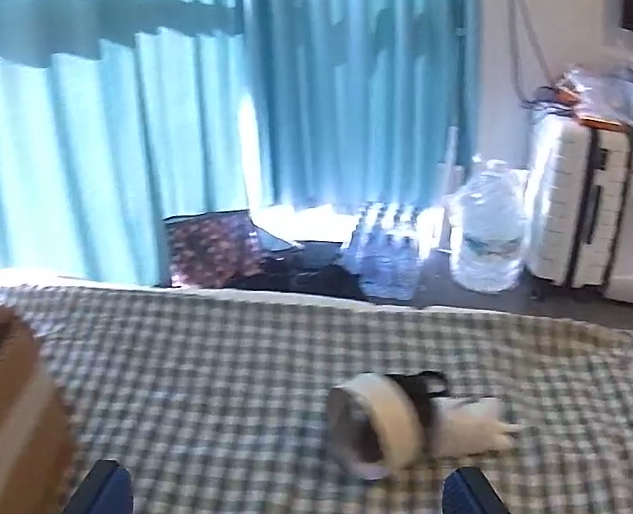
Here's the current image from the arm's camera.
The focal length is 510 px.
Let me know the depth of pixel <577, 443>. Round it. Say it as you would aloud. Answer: thirty-eight centimetres
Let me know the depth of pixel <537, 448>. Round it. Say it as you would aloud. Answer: thirty-eight centimetres
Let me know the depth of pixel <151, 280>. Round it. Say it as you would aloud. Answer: one hundred forty-two centimetres
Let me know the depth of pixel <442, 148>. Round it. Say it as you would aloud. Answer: two hundred centimetres
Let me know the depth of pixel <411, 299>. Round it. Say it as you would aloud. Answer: one hundred sixty-nine centimetres
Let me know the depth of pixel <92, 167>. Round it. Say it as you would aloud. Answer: one hundred nine centimetres
